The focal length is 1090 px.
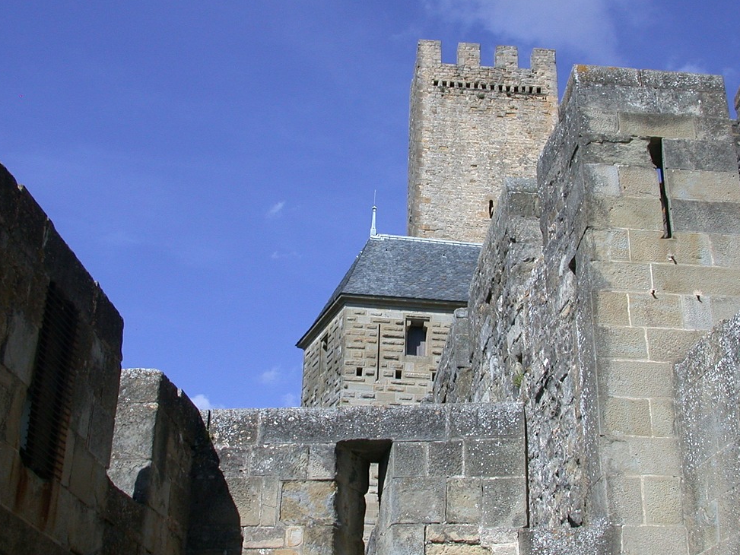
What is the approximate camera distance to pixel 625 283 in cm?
579

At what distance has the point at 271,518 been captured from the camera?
6.14 meters

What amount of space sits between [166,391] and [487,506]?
1.87 meters

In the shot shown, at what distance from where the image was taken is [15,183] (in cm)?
389

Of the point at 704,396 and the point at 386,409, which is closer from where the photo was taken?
the point at 704,396

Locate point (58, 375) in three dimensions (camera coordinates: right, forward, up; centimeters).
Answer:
(-120, 425, -38)

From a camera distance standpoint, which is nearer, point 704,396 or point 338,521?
point 704,396

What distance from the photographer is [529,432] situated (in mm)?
6283

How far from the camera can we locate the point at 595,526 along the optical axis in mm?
5251

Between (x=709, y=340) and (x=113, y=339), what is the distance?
2.82m

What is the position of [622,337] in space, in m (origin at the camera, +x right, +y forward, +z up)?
(1.31, 5.64, -0.31)

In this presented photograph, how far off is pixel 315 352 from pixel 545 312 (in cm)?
1922

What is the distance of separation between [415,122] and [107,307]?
116 feet

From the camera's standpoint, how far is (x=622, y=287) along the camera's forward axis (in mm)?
5781

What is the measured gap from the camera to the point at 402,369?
23454 mm

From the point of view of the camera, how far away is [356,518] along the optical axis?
6.28 metres

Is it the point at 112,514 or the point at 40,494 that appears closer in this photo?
the point at 40,494

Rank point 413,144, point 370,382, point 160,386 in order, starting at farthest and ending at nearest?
point 413,144 → point 370,382 → point 160,386

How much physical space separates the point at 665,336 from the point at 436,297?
17950 mm

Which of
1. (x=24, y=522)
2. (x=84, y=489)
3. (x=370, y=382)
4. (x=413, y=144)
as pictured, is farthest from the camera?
(x=413, y=144)

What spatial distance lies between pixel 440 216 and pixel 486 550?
31.3 metres

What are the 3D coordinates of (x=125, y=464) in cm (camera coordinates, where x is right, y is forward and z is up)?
(-124, 561, -95)

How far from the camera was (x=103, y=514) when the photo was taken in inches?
186
